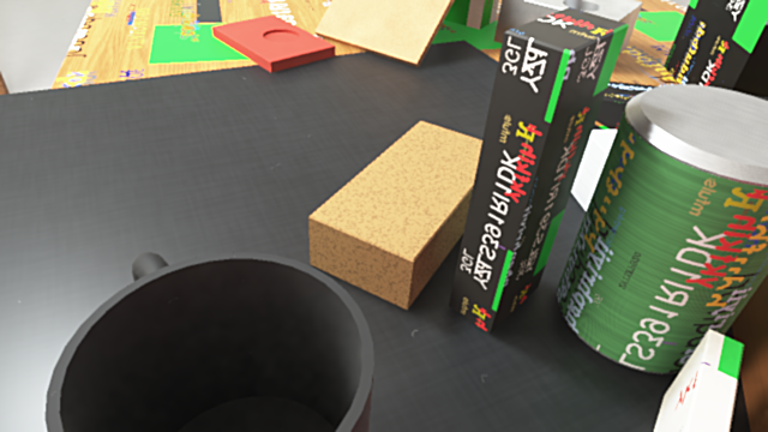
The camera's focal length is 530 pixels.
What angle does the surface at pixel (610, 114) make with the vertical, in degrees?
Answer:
0 deg
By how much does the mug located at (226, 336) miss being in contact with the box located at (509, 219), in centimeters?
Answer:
8.3 cm
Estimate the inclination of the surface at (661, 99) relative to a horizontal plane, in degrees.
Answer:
0 deg
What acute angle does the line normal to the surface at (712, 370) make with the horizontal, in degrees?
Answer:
90 deg
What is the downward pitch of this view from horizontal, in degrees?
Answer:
38 deg
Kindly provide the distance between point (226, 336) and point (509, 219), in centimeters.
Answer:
11.7 cm
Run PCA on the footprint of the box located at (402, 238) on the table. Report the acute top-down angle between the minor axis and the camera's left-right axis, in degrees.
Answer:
27 deg
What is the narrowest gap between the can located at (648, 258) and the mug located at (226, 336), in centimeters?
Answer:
11.8 cm
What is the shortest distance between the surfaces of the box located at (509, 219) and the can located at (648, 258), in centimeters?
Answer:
0.9 cm
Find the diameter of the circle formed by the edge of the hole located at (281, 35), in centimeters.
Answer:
3.6 cm
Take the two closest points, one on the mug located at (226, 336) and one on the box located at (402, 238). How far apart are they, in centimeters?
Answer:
6.7 cm
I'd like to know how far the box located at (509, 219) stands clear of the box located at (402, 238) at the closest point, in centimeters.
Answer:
1.6 cm
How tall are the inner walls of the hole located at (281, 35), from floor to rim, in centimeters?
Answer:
0.3 cm
